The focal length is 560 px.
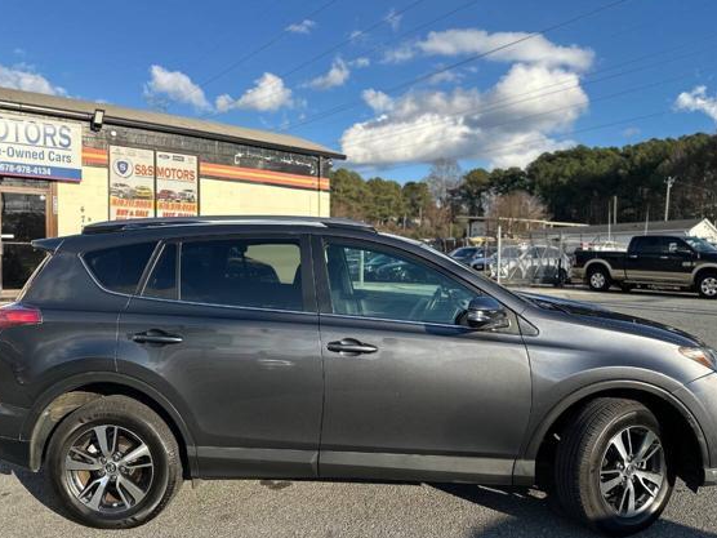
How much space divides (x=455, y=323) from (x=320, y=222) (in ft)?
3.49

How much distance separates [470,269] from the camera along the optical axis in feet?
11.1

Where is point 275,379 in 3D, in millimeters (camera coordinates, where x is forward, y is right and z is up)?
(3123, -466, -623)

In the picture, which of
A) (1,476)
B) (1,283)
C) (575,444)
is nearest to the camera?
(575,444)

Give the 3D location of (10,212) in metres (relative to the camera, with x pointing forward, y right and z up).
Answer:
(12.87, -7.88, 1.28)

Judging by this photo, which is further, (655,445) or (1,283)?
(1,283)

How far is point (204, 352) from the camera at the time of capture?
3.15m

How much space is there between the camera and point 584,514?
304 cm

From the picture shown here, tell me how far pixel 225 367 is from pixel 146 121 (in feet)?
42.0

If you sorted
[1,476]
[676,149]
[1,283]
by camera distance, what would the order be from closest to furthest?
[1,476] < [1,283] < [676,149]

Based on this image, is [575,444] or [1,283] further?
[1,283]

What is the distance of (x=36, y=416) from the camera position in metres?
3.26

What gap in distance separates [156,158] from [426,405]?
526 inches

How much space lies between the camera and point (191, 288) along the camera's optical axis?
3366mm

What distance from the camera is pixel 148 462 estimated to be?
3276mm

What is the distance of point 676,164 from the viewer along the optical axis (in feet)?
242

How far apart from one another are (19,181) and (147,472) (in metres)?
12.0

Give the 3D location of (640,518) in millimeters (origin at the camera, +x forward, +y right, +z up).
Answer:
(3107, 1609, -1422)

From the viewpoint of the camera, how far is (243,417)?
10.4 feet

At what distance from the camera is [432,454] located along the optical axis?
311cm

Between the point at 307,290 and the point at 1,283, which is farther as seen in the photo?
the point at 1,283

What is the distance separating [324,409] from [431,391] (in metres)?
0.61

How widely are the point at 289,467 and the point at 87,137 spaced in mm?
12830
